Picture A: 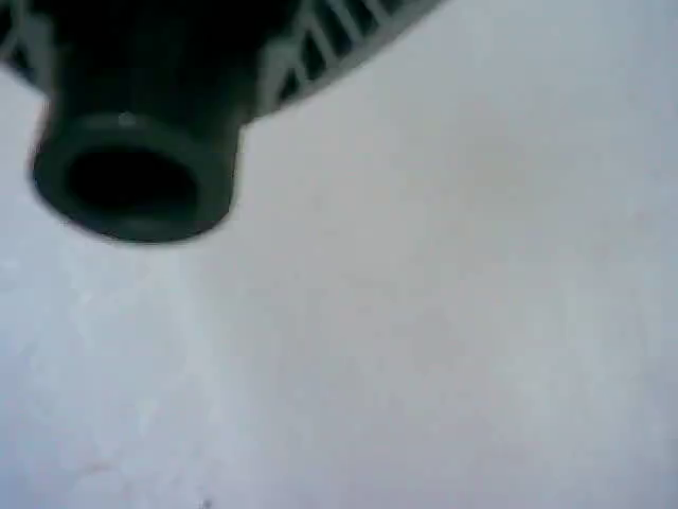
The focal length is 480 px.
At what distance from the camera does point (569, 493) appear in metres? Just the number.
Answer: 0.200
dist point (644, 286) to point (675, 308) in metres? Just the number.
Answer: 0.014
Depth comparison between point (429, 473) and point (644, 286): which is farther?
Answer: point (429, 473)
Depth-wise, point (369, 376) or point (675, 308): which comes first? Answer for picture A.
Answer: point (675, 308)
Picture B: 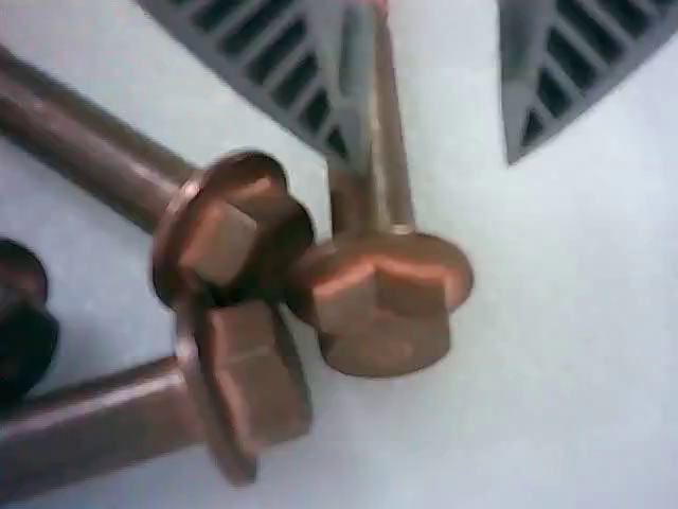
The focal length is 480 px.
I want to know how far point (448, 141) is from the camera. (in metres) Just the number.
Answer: 0.122
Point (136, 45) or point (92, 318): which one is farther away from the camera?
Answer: point (92, 318)
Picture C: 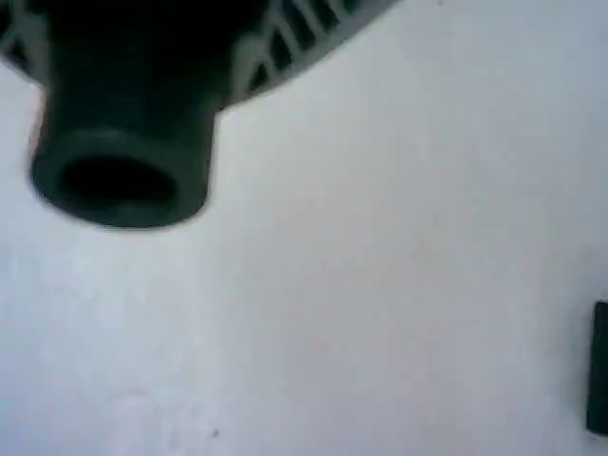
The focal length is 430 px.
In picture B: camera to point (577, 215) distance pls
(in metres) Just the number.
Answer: 0.134
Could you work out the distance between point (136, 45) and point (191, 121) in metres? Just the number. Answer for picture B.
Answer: 0.020
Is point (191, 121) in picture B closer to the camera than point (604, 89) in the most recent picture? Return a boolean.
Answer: true
